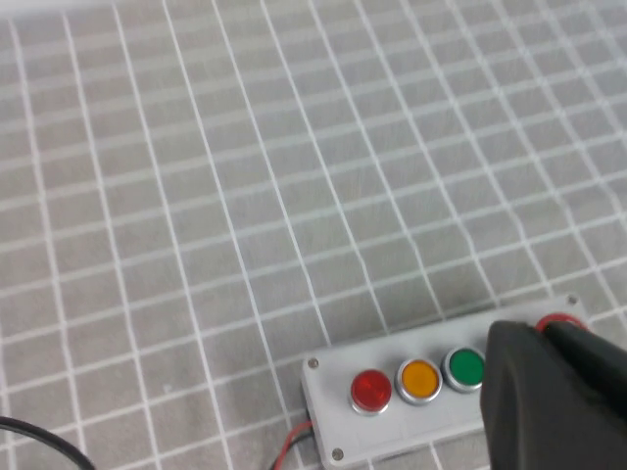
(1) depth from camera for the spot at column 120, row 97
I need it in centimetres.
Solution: 55.8cm
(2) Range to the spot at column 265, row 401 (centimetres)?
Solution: 44.5cm
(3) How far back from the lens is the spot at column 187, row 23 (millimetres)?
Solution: 601mm
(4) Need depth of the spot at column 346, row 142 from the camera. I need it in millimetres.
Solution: 549mm
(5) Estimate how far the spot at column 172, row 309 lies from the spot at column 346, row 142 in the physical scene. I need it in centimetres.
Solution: 21.9cm
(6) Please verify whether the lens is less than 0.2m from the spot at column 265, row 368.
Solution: no
